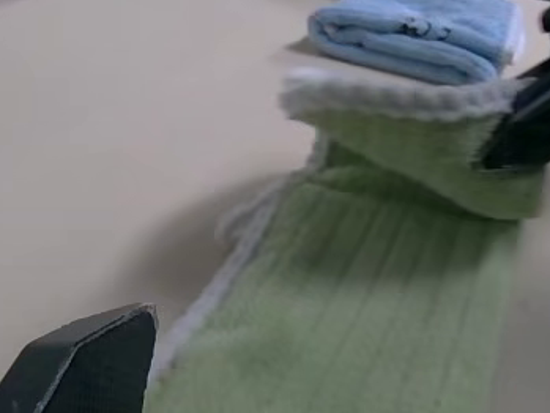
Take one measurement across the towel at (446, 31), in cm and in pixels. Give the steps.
True span ≈ 16.8 cm
Edge pixels: (311, 17), (522, 40)
Span in the image = √((522 − 311)² + (40 − 17)²) = 212 px
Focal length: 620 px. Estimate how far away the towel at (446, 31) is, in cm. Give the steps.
Distance = focal length × true span / span in the image = 620 × 16.8 / 212 = 49.1 cm
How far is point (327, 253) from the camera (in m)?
0.262
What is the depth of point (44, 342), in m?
0.077
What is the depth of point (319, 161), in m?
0.306
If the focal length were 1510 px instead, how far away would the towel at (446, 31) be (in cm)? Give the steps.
Distance = focal length × true span / span in the image = 1510 × 16.8 / 212 = 119.7 cm
